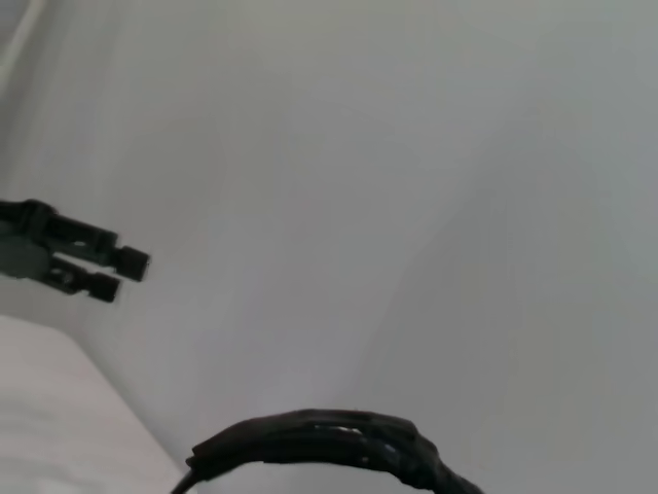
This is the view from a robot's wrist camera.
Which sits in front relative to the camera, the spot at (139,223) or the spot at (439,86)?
spot at (439,86)
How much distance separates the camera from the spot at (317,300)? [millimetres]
596
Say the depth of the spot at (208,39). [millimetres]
782
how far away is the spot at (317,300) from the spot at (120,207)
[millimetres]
346
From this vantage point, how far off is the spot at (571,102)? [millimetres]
490
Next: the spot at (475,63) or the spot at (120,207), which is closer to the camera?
spot at (475,63)
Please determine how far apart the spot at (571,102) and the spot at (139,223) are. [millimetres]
521
